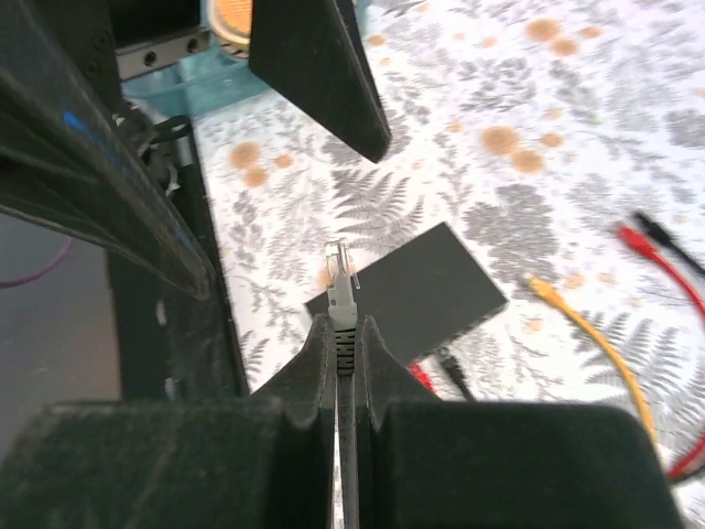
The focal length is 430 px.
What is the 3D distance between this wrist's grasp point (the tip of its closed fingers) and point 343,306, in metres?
0.011

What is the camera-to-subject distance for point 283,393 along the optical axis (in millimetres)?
81

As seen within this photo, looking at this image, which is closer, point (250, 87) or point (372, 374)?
point (372, 374)

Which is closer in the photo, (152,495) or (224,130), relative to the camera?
(152,495)

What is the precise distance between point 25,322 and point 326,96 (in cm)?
50.5

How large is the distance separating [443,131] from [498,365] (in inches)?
10.67

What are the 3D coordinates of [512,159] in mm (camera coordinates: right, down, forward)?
(173, -119, 466)

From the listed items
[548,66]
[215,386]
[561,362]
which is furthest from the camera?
[548,66]

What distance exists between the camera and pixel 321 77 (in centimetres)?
16.8

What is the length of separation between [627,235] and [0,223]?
745 mm

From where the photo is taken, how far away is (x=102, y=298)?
489 mm

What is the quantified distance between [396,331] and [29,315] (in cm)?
42.9

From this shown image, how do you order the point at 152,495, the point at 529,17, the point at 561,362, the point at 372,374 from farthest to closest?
the point at 529,17, the point at 561,362, the point at 372,374, the point at 152,495

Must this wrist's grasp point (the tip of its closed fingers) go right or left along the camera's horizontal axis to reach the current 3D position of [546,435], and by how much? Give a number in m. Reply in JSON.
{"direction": "right", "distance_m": 0.016}

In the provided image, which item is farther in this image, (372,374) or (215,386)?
(215,386)

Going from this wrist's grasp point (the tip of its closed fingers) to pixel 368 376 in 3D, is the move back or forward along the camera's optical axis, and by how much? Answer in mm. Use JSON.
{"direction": "back", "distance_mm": 58}

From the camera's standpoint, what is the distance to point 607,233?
1.355 feet

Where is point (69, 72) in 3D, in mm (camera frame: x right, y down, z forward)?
(-61, -43, 93)

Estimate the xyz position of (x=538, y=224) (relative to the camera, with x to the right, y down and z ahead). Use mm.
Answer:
(185, -45, 430)

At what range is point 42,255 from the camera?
532 millimetres

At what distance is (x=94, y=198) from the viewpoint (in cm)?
11.3

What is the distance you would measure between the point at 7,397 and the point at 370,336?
518 mm

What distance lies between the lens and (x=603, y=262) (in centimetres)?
40.2

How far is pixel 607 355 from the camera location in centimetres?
36.8

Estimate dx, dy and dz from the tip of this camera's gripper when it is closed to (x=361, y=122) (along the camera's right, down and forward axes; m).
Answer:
(0.005, -0.076, 0.019)

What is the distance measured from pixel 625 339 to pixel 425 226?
208 millimetres

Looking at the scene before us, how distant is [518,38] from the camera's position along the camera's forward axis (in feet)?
1.766
